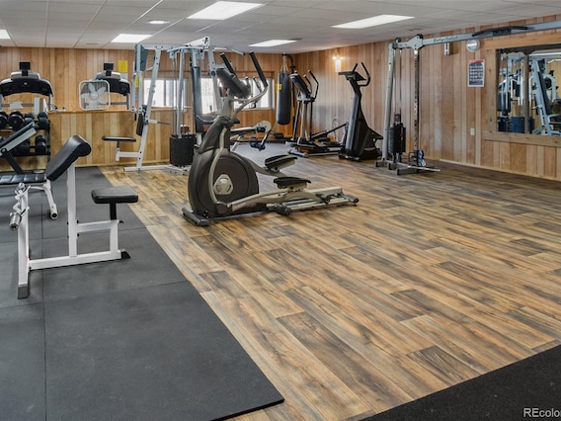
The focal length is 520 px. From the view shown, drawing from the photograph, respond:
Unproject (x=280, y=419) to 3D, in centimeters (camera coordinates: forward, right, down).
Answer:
(182, 0, 73)

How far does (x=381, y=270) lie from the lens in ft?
11.2

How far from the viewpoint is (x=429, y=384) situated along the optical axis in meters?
2.03

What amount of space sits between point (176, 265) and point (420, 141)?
683cm

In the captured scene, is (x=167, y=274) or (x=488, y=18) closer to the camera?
(x=167, y=274)

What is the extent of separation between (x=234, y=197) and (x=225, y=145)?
1.58 ft

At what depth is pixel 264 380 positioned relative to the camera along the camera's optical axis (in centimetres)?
206

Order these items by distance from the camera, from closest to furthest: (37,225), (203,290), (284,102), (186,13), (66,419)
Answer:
(66,419) → (203,290) → (37,225) → (186,13) → (284,102)

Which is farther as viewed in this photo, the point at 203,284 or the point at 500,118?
the point at 500,118

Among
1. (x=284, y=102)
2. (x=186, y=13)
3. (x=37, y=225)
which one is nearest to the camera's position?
(x=37, y=225)

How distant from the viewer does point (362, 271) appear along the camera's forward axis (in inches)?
134

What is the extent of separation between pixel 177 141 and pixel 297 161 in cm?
231

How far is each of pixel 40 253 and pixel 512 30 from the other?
18.2 feet

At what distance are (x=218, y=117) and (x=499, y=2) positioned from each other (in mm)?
3685

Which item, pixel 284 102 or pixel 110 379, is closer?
pixel 110 379

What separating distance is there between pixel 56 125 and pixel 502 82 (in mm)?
6653

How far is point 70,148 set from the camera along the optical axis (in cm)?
333

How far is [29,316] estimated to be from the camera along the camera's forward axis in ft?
8.71

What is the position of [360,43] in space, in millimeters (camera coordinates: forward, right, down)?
(10560, 1604, -3359)

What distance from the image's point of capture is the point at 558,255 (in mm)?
3659

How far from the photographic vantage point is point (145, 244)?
3.99 m

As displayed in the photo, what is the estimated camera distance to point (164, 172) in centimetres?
760

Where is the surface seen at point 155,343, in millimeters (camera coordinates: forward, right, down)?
(2377, -572, 608)
